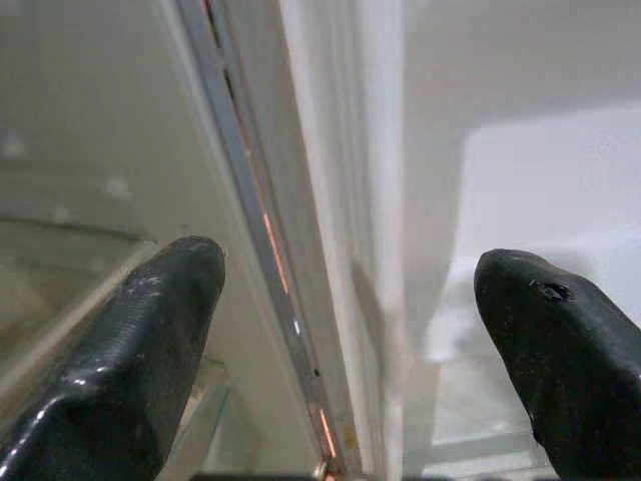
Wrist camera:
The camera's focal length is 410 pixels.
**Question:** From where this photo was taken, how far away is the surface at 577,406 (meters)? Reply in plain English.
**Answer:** The surface at 577,406 appears at a camera distance of 0.064 metres.

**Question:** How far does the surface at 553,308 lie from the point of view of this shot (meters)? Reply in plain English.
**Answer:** The depth of the surface at 553,308 is 0.070 metres.

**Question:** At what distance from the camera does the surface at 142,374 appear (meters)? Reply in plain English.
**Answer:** The distance between the camera and the surface at 142,374 comes out to 0.060 metres.

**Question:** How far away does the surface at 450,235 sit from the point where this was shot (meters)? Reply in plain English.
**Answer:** Looking through the camera, the surface at 450,235 is about 0.251 metres away.

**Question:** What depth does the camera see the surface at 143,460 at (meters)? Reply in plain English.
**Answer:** The surface at 143,460 sits 0.064 metres from the camera.

